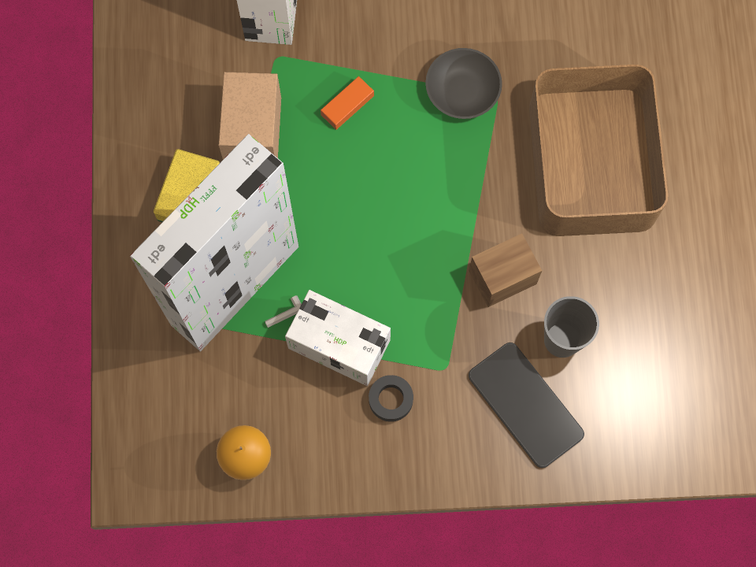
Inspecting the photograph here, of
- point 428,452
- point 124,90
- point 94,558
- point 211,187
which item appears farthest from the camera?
point 94,558

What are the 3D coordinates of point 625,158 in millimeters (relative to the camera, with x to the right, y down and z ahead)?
(330, -166, 1892)

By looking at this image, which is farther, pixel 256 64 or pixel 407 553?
pixel 407 553

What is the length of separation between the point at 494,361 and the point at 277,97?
1.457 feet

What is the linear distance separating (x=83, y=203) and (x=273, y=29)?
2.498 feet

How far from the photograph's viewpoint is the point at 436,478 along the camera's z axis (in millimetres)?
1782

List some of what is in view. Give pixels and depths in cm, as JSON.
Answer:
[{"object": "cup", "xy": [569, 326], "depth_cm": 183.0}, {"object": "phone", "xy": [526, 405], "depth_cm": 179.8}]

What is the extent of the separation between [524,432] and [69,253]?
104.5cm

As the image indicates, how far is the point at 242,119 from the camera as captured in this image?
1821 millimetres

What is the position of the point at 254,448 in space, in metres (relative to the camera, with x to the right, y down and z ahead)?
(-0.150, 0.201, 1.733)

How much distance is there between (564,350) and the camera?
68.98 inches

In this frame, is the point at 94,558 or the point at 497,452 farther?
the point at 94,558

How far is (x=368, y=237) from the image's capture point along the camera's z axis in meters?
1.865

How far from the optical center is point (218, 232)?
153.9 centimetres

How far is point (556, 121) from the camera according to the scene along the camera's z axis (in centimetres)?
190.6

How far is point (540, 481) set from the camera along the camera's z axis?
5.843 ft

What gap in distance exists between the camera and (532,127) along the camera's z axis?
1.887m

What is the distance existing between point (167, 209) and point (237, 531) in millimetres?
738
